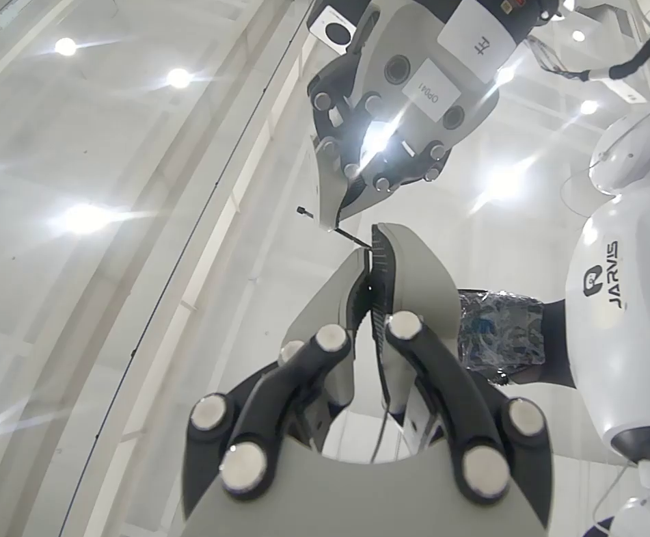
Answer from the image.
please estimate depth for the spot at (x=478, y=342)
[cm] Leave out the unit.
50.2
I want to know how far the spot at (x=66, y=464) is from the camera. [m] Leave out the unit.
5.064
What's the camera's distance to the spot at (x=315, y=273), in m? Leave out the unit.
6.213
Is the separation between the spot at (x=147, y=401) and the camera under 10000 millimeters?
yes
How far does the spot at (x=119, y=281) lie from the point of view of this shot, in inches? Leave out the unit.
229.5
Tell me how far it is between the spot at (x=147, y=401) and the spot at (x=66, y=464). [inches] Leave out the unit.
52.2
